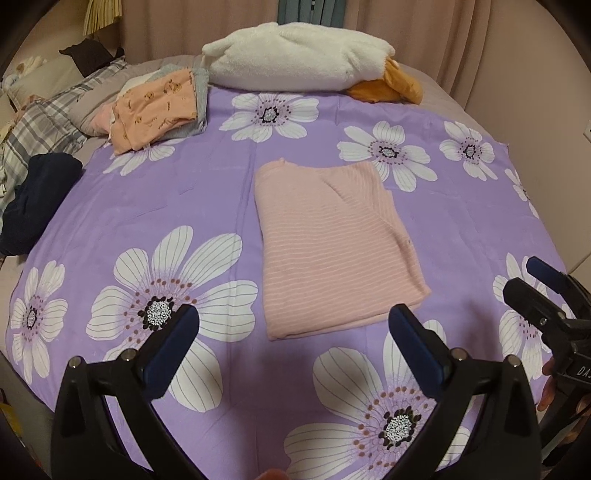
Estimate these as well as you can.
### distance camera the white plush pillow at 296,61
40.3 cm

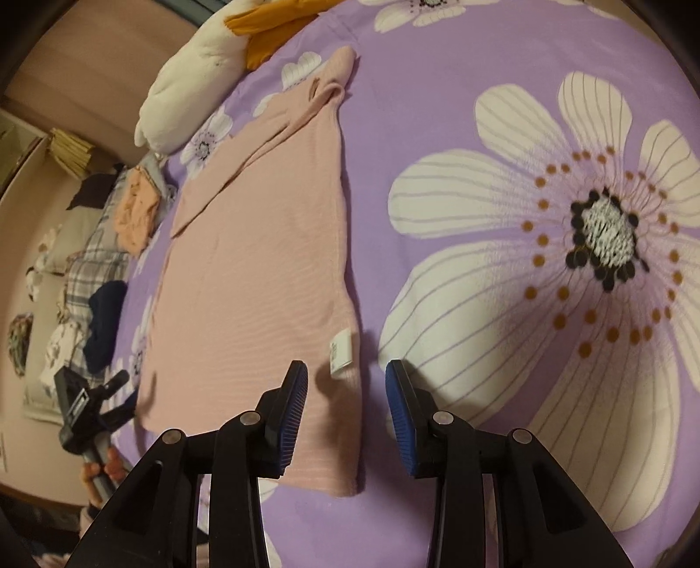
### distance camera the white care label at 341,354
12.8 cm

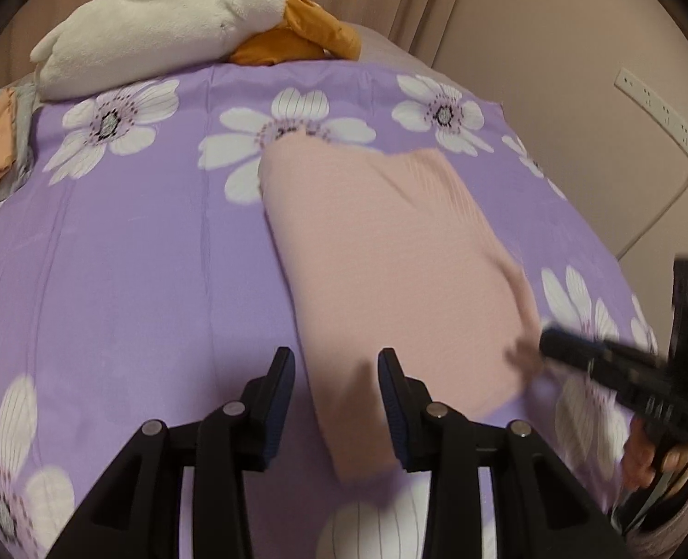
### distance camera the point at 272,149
22.0 cm

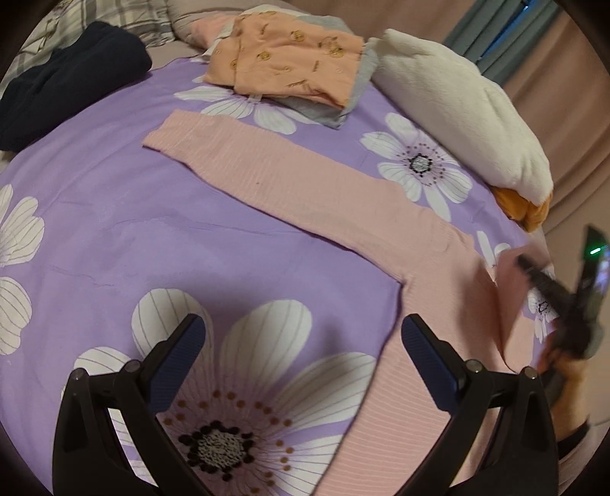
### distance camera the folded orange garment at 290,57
27.6 cm

